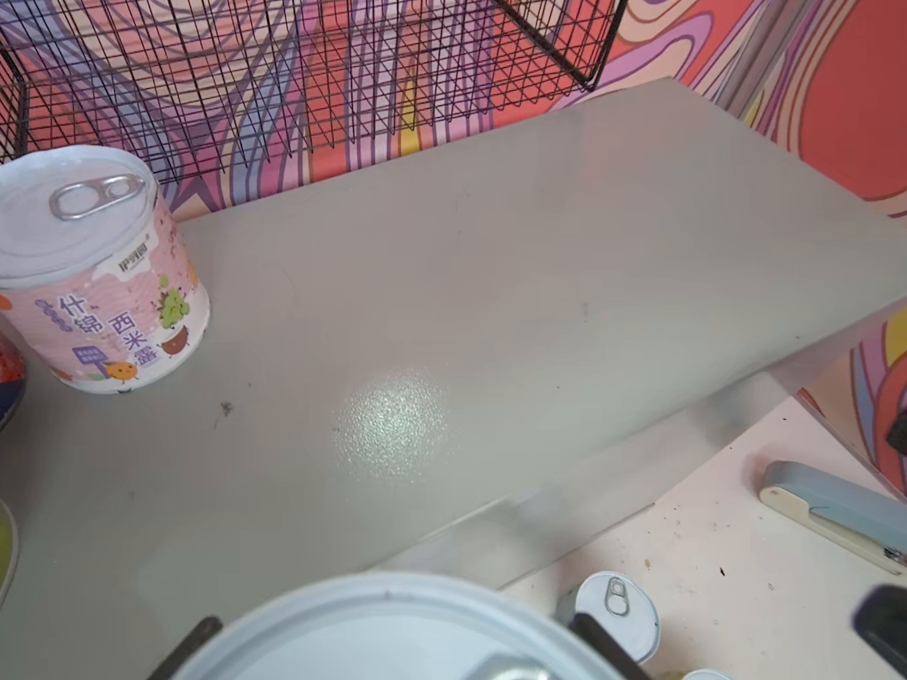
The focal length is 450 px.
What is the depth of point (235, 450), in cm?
18.1
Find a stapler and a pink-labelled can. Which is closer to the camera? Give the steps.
Stapler: at (860, 518), depth ~ 46.5 cm
Pink-labelled can: at (58, 234), depth ~ 15.9 cm
Depths: 15.9 < 46.5
Closer to the camera: pink-labelled can
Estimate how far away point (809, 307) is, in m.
0.215
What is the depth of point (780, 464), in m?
0.509
